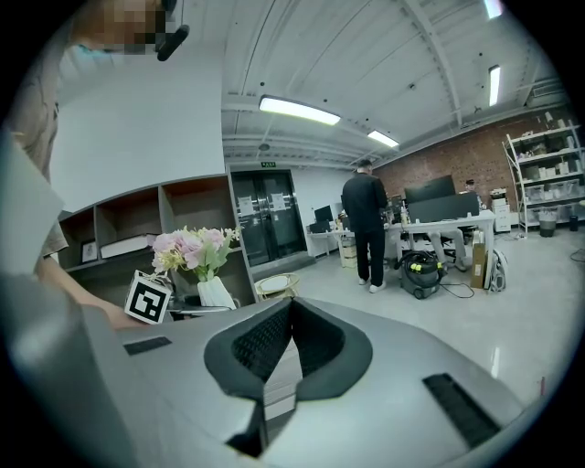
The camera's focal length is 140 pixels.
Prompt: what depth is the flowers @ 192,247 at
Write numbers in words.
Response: Twenty centimetres.

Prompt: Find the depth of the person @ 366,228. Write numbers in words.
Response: One hundred forty-nine centimetres.

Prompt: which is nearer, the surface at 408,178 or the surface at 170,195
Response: The surface at 170,195.

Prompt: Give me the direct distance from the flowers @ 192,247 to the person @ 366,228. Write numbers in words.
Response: One hundred sixty-four centimetres.

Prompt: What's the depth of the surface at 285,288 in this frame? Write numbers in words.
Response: One hundred seven centimetres.

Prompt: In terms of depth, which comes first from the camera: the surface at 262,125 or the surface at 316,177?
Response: The surface at 262,125.

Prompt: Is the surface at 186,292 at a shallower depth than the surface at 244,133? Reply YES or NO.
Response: YES.

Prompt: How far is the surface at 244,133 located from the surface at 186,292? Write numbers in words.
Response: Two hundred seventy-two centimetres.

